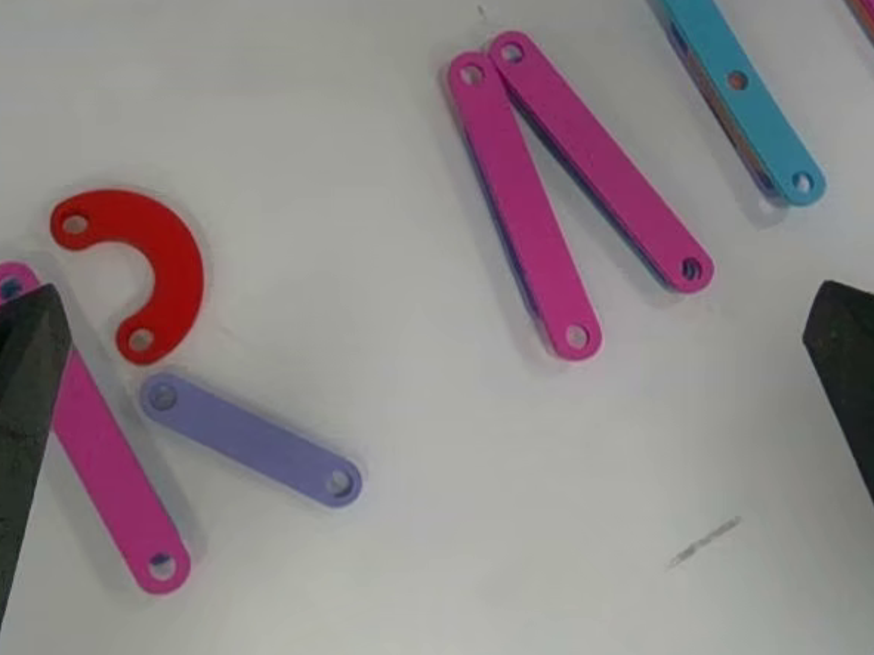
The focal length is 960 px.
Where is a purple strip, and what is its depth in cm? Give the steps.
Location: (252, 438)
Edges: (142, 384), (360, 493)
Size in pixels = sqrt((360 - 142)^2 + (493 - 384)^2) = 244 px
Real size: about 8.9 cm
Depth = focal length * real size / size in pixels = 960 * 8.9 / 244 = 35.0 cm
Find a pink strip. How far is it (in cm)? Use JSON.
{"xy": [85, 429], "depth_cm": 33.4}
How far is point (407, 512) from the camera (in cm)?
35.6
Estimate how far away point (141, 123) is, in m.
0.369
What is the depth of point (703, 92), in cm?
40.2
